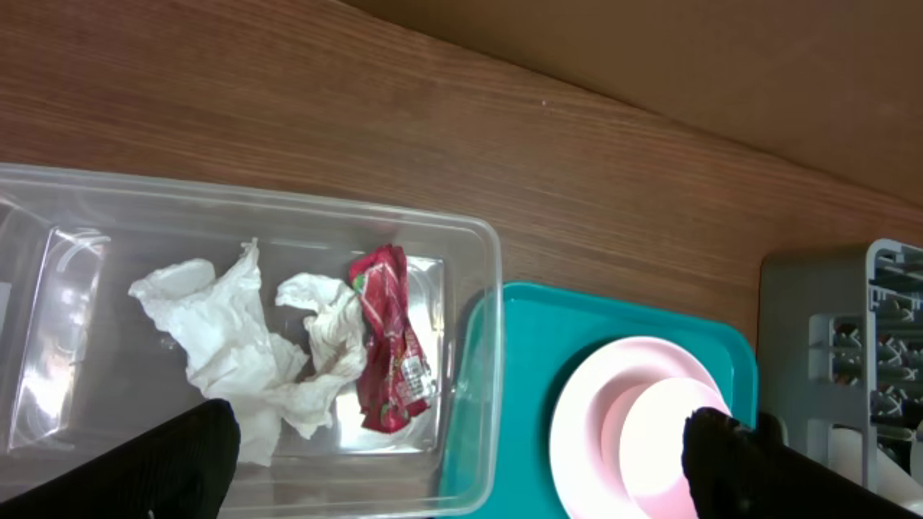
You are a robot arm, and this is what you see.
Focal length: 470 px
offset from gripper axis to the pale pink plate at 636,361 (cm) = right: 16 and down: 20
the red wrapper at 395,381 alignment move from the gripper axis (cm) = left: 5 and down: 16
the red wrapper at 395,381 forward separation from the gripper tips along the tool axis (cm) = 20
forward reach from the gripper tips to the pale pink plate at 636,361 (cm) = 27
